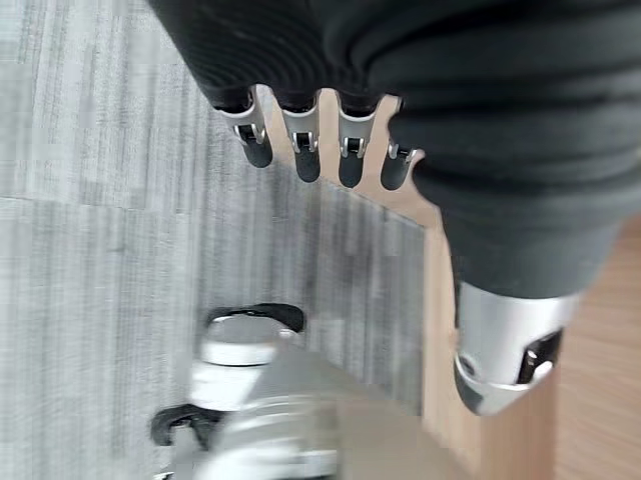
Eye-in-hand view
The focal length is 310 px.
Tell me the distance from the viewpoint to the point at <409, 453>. 199 millimeters.
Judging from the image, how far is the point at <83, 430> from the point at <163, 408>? 119 millimeters.
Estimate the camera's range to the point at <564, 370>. 709 millimeters.
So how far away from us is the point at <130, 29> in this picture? 539 millimeters.
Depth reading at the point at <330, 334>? 640 millimeters.
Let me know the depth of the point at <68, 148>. 507 millimeters.
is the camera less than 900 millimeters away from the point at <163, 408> Yep.
